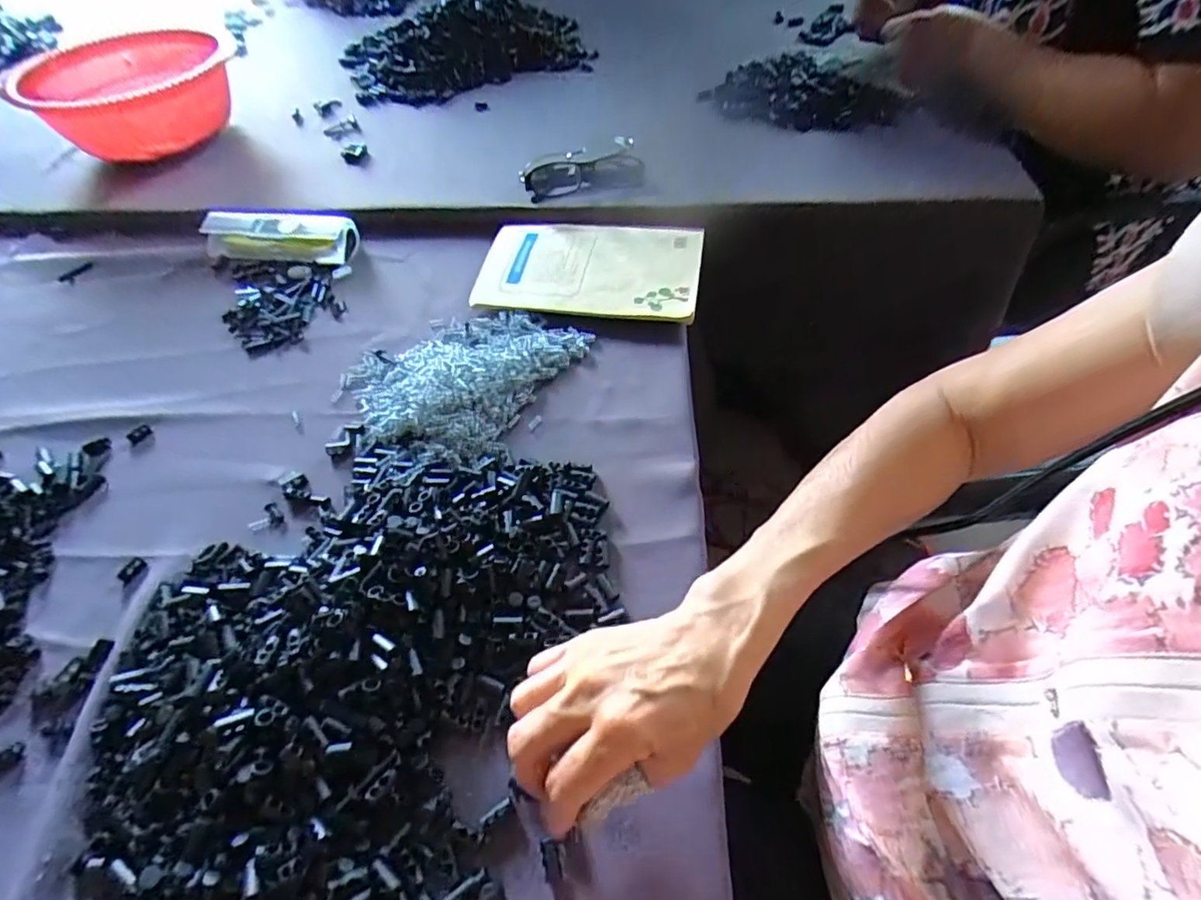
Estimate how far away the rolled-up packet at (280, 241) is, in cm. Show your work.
Edges: (199, 231), (359, 240)
Actual size ≈ 16.8 cm
Apparent size = √((359 − 199)² + (240 − 231)²) = 160 px
Focal length ≈ 570 px
Distance from the camera = focal length × actual size / apparent size = 570 × 16.8 / 160 = 59.9 cm
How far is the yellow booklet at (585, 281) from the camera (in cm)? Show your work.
Edges: (483, 261), (699, 276)
Actual size ≈ 20.5 cm
Apparent size = √((699 − 483)² + (276 − 261)²) = 217 px
Distance from the camera = focal length × actual size / apparent size = 570 × 20.5 / 217 = 53.8 cm
